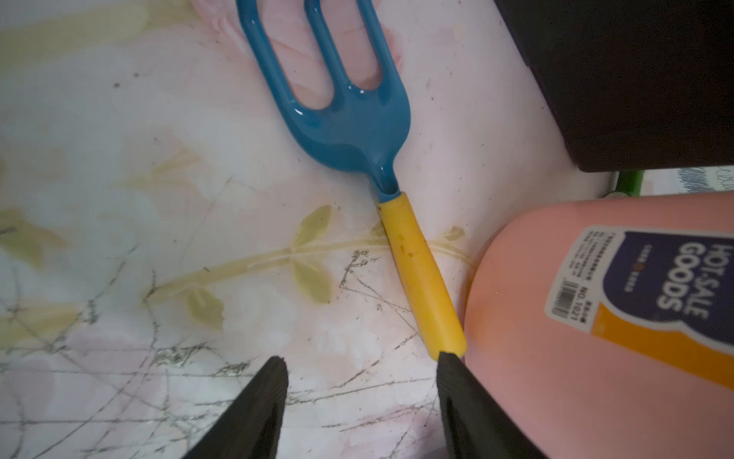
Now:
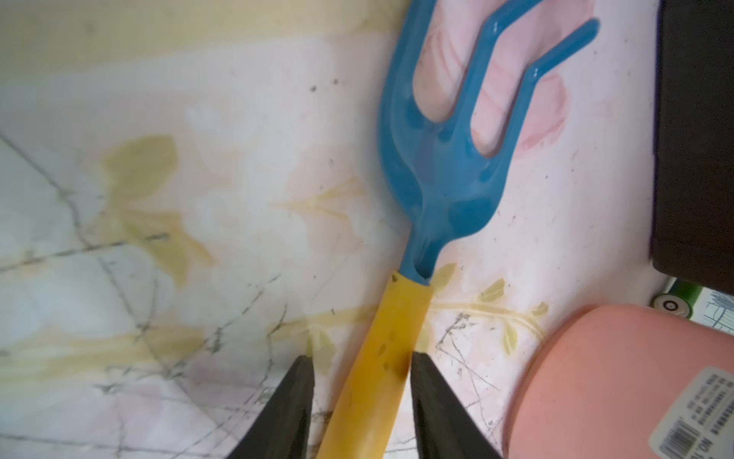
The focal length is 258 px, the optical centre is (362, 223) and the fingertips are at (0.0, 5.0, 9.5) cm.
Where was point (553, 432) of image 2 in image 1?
[484, 337]
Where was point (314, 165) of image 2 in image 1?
[140, 146]
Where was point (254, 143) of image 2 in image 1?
[73, 139]
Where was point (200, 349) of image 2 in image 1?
[77, 322]
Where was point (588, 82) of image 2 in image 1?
[413, 18]
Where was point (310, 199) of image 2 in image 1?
[146, 175]
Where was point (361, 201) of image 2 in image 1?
[200, 168]
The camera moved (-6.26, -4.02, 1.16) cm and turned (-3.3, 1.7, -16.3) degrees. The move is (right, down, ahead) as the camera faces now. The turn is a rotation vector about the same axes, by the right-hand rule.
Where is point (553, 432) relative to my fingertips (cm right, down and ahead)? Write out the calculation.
Match in image 1: (484, 337)
Lens distortion: small
With the camera's turn undone = (484, 337) rotated by (3.3, -1.7, 16.3) degrees = (439, 346)
Parallax in x = 439 - 553 = -114 px
Pixels from centre = 439 - 362 = 77 px
Depth = (focal length * move right - pixels from centre * move ahead) / parallax = (258 * (-6.26) - 77 * 1.16) / (-114) = (-1615.08 - 89.32) / (-114) = -1704.4 / (-114) = 15.0 cm
Right of the camera ~ 11.2 cm
Down from the camera ~ 11.4 cm
Offset = (right, down, depth) - fingertips = (11.2, 11.4, 15.0) - (0.0, 5.0, 9.5) = (11.2, 6.4, 5.5) cm
Between the fingers? no
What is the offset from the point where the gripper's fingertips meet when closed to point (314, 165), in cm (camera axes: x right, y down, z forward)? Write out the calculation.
Match in image 1: (140, 146)
Lens distortion: small
With the camera's turn undone = (140, 146) rotated by (3.3, -1.7, 16.3) degrees = (155, 63)
Parallax in x = 155 - 314 = -159 px
Pixels from centre = 155 - 362 = -207 px
Depth = (focal length * move right - pixels from centre * move ahead) / parallax = (258 * (-6.26) - (-207) * 1.16) / (-159) = (-1615.08 - (-240.12)) / (-159) = -1374.96 / (-159) = 8.6 cm
Right of the camera ~ -1.6 cm
Down from the camera ~ -1.8 cm
Offset = (right, down, depth) - fingertips = (-1.6, -1.8, 8.6) - (0.0, 5.0, 9.5) = (-1.6, -6.8, -0.9) cm
Between the fingers? no
